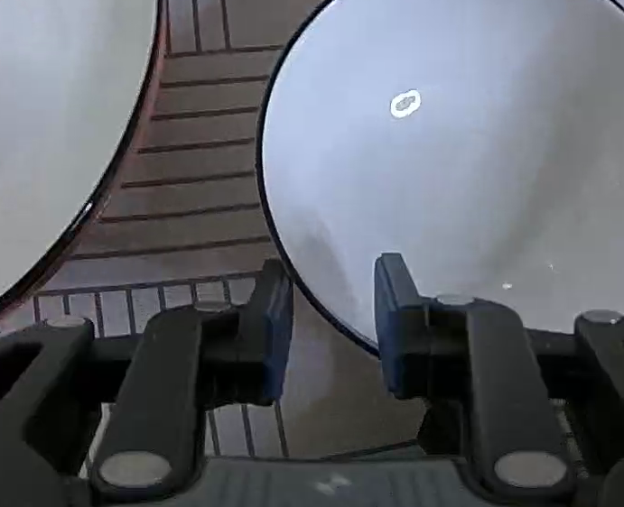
Q: Guess how far the spot at (398, 346) is from the lens. Use mm.
A: 104
Q: What's the depth of the spot at (420, 263) in this frame? Use mm.
A: 201
Q: Okay, the spot at (326, 43) versus the spot at (610, 336): which one's closer to the camera?
A: spot at (610, 336)
Q: Between the spot at (100, 235) and the spot at (143, 386), which is further from where the shot was taken?
A: spot at (100, 235)
Q: What's the distance to the spot at (114, 272) from the camera position? Use mm.
A: 204
Q: Estimate the distance that separates the spot at (610, 336) and the spot at (420, 263). Use mm.
A: 111
Q: The spot at (143, 386) to the spot at (326, 43), how far? Use mm.
A: 119
